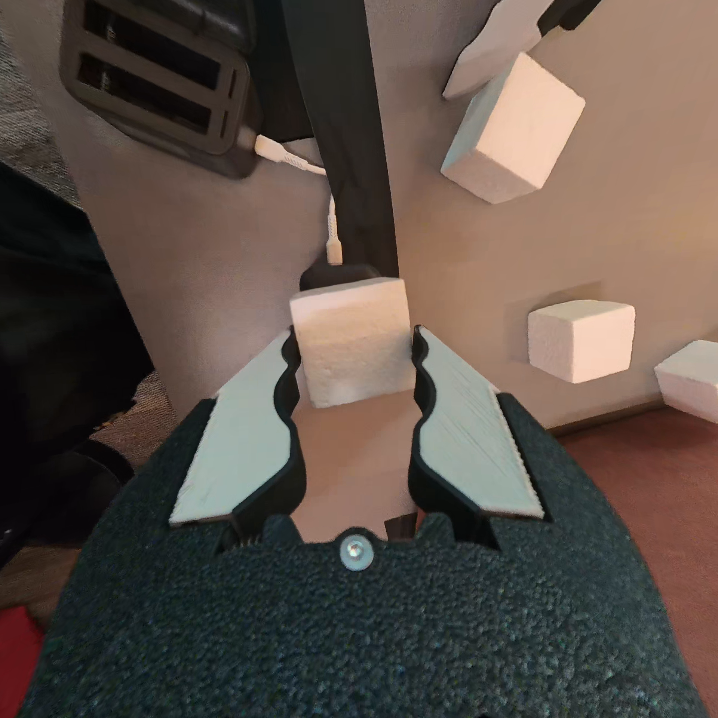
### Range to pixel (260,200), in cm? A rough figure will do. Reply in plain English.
Seen from the camera, pixel (260,200) lies at a depth of 20 cm.

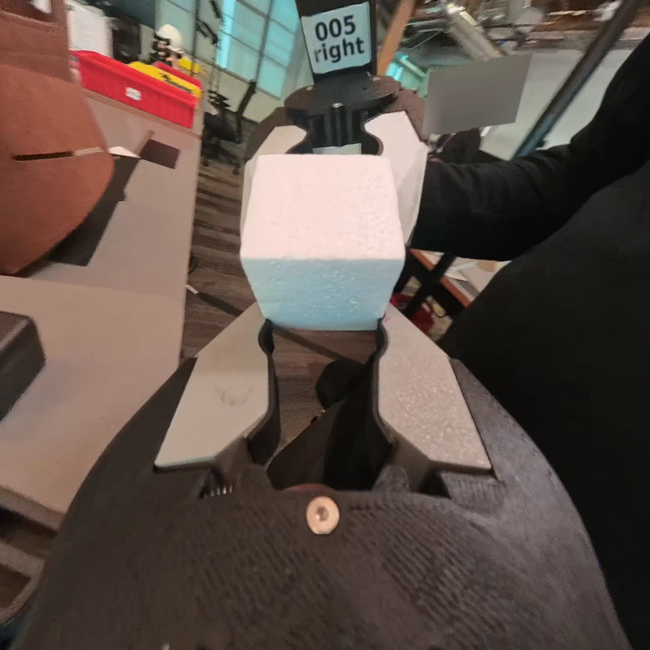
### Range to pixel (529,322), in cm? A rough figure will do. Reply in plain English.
Seen from the camera, pixel (529,322) lies at a depth of 21 cm.

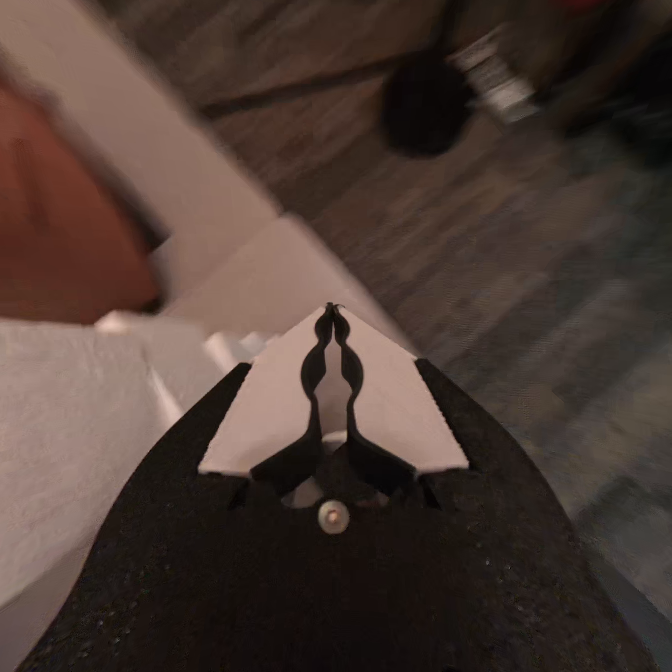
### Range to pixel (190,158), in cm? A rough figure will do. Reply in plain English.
Seen from the camera, pixel (190,158) lies at a depth of 41 cm.

